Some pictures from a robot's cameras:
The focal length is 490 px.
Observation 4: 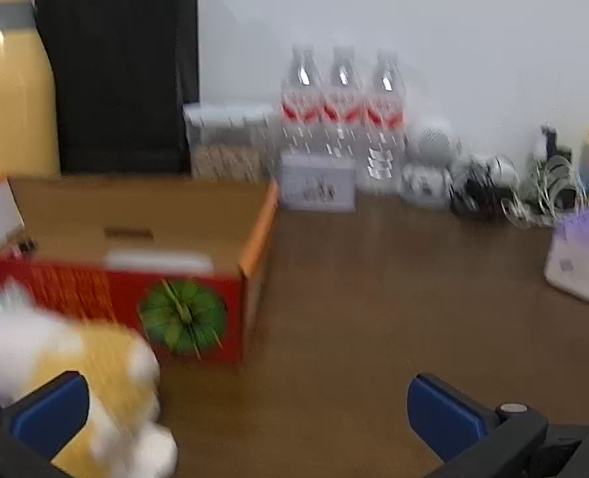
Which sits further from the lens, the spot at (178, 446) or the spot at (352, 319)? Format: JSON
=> {"answer": "spot at (352, 319)"}
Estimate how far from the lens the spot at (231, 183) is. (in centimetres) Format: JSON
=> {"answer_cm": 50.1}
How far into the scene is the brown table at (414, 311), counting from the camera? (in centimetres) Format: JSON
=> {"answer_cm": 40.8}
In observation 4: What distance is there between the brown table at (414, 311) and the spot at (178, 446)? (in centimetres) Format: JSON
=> {"answer_cm": 23.7}
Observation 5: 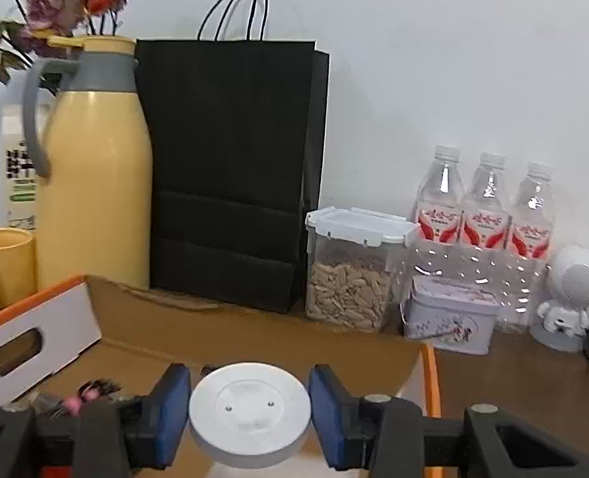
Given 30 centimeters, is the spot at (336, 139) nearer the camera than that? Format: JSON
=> {"answer": false}
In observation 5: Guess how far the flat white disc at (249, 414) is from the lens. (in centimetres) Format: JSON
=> {"answer_cm": 12.3}
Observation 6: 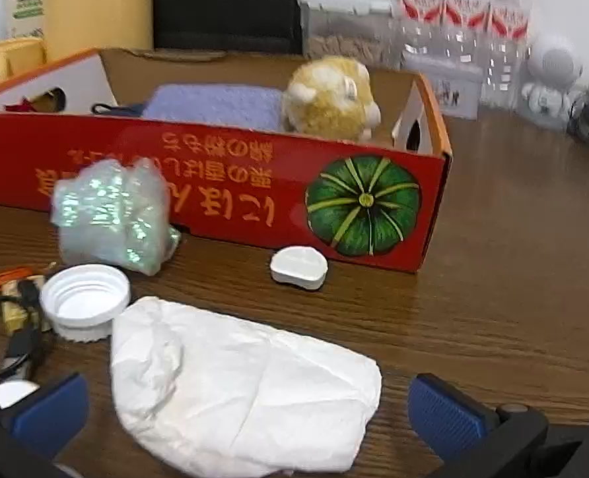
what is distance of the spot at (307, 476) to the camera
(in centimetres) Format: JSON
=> {"answer_cm": 15.5}
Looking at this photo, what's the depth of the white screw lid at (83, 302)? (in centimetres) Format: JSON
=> {"answer_cm": 19.9}
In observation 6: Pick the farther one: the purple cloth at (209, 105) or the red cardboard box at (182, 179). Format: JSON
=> {"answer": "purple cloth"}
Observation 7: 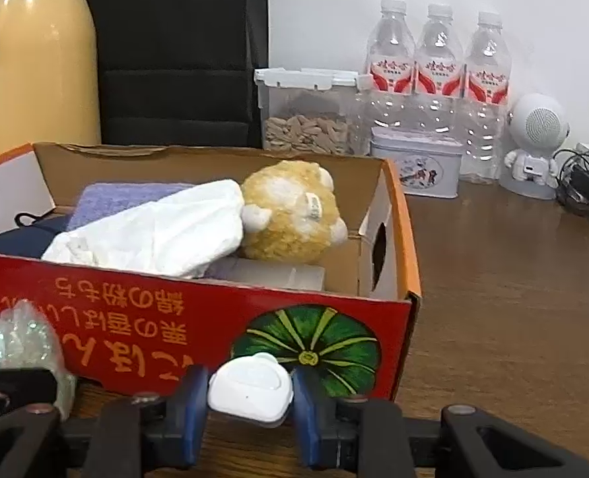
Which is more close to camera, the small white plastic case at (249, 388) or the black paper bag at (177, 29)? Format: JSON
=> {"answer": "small white plastic case"}
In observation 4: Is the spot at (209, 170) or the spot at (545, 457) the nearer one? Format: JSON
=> {"answer": "spot at (545, 457)"}
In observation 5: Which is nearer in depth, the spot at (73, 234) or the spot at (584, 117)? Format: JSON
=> {"answer": "spot at (73, 234)"}
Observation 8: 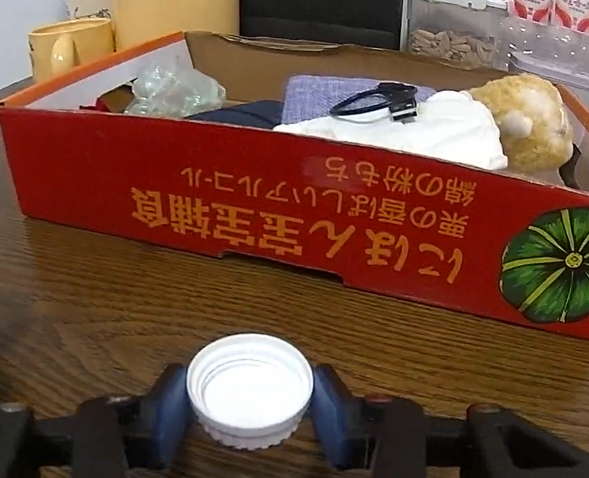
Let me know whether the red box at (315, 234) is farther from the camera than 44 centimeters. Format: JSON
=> {"answer": false}
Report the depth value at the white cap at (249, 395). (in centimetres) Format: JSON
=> {"answer_cm": 12.9}
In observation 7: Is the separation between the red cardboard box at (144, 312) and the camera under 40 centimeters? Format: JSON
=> {"answer": true}
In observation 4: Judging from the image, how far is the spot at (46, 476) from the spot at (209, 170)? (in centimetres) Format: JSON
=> {"answer_cm": 62.4}
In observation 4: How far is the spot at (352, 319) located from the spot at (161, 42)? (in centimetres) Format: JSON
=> {"answer_cm": 46.7}
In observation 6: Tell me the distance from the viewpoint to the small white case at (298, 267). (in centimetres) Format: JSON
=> {"answer_cm": 24.4}
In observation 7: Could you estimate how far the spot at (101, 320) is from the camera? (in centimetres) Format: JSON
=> {"answer_cm": 19.4}
